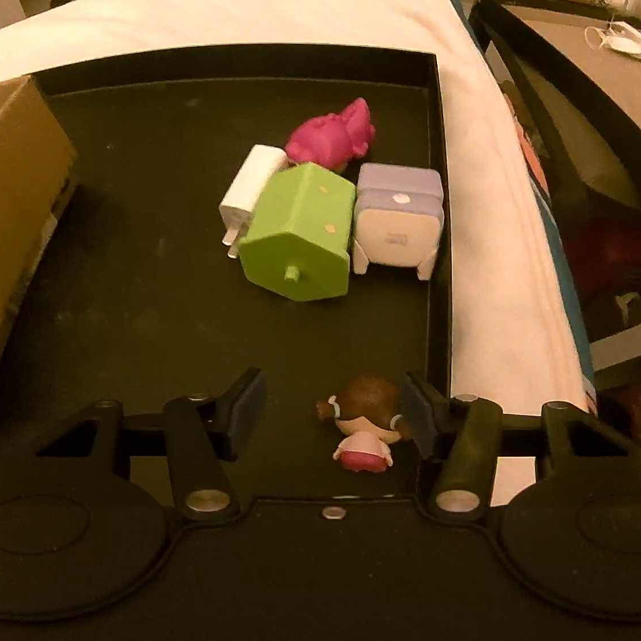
### Imagine sliding the magenta toy at 329,141 to where the green block at 294,243 is: how far left/right, up/down and forward/back does it go, by the camera's axes?
[A] left 15mm, up 64mm, back 50mm
[B] left 15mm, down 64mm, back 50mm
[B]

### Taking the magenta toy at 329,141 as the reference point, is the black tray at 139,310 to the right or to the left in the picture?
[A] right
[B] left
[B]

### Does the magenta toy at 329,141 exceed the width that fits between gripper fingers opened to 70mm?
[A] Yes
[B] No
[B]

### With the gripper camera view in mind, would the green block at 294,243 be narrower than 70mm?
[A] Yes
[B] No
[A]

### is the magenta toy at 329,141 down or up from the black tray at 139,310 in the photo? choose one
[A] down
[B] up
[B]

